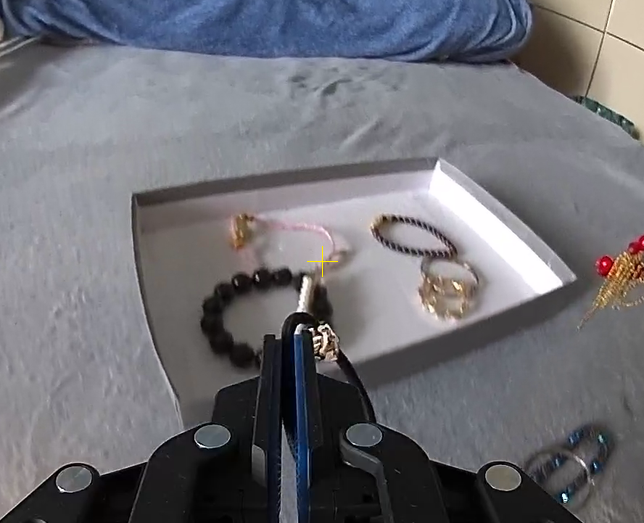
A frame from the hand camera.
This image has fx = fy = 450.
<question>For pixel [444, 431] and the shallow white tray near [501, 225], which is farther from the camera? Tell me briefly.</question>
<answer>That's the shallow white tray near [501, 225].</answer>
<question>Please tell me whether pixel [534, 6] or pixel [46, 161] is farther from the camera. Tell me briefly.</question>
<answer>Pixel [534, 6], by depth.</answer>
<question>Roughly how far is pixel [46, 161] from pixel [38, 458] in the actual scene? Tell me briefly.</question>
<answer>roughly 336 mm</answer>
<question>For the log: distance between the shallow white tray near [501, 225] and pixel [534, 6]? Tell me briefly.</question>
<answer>Just about 1700 mm.</answer>
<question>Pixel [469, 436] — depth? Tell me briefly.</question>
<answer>I'd estimate 232 mm.</answer>
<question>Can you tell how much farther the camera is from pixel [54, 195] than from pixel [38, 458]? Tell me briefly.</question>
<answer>Something like 175 mm.</answer>
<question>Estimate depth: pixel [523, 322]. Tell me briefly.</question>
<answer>295 mm from the camera.</answer>
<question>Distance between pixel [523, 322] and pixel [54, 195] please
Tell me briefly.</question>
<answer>Close to 408 mm.</answer>
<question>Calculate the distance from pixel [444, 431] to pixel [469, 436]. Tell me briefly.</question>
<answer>Straight line: 15 mm.</answer>
